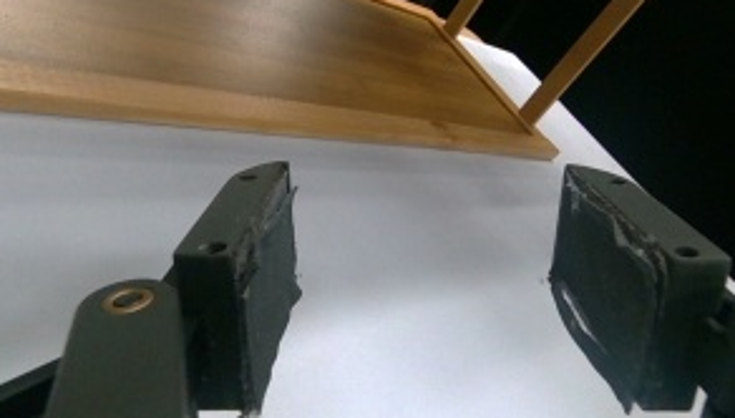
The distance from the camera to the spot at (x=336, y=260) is 251 mm.
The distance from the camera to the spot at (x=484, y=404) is 236 mm.
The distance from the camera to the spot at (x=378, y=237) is 280 mm.
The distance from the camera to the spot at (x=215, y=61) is 304 mm.
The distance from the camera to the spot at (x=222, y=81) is 296 mm.
